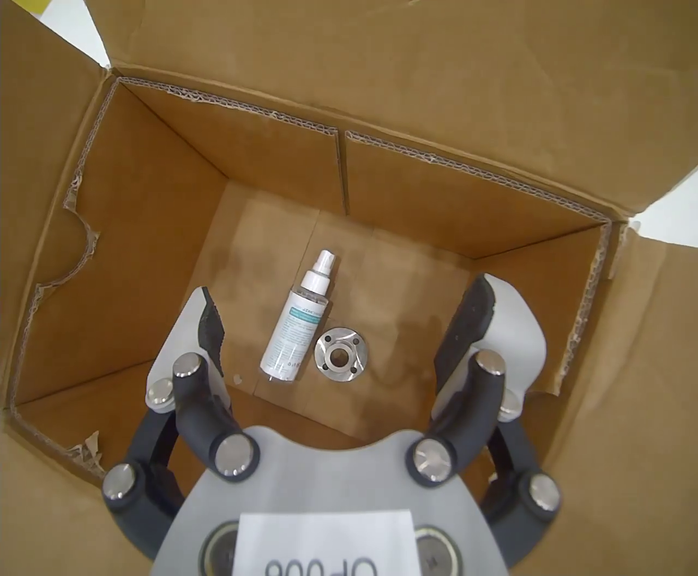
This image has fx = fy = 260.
Input: gripper aperture needed for the round metal flange at (340, 348)?
Output: 5.3 centimeters
Input: Quick check: width of the spray bottle at (304, 309)?
Output: 3.6 centimeters
Input: The spray bottle at (304, 309): how long?
Output: 13.4 centimeters
Input: What distance separates the box at (124, 161) from the camera?
Output: 17.4 centimeters
